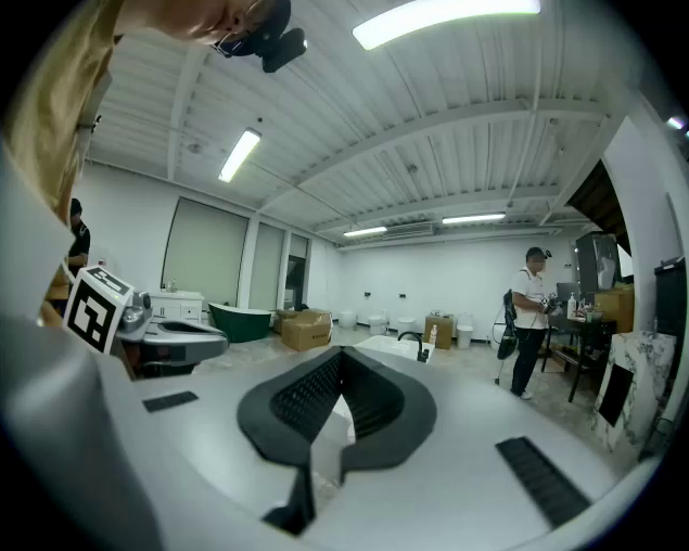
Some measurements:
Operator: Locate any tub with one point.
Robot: x=382, y=345
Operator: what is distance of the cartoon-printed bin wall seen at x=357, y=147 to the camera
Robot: I don't see any cartoon-printed bin wall in this image.
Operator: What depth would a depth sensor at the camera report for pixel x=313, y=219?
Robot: Looks like 409cm.
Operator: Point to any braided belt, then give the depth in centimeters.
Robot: No braided belt in view, so I can't say.
